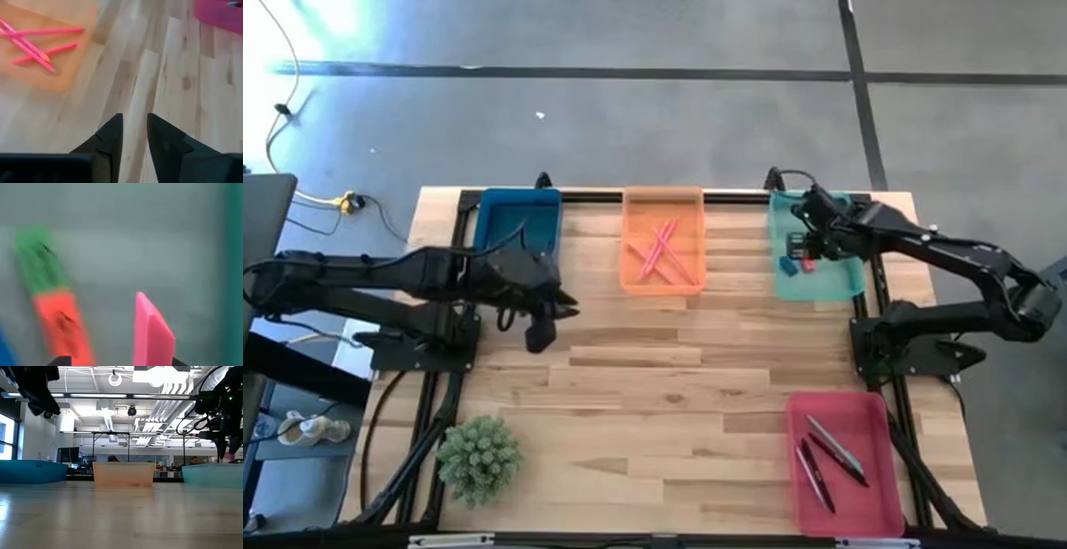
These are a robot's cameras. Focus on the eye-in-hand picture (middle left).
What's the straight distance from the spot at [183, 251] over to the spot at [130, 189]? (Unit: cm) 5.0 cm
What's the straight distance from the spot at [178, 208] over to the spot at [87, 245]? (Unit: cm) 6.2 cm
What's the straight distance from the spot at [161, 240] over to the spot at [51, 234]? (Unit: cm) 6.7 cm
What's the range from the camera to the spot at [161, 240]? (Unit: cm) 21.5 cm
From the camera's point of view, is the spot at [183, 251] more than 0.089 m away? Yep
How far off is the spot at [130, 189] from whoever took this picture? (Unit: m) 0.216 m
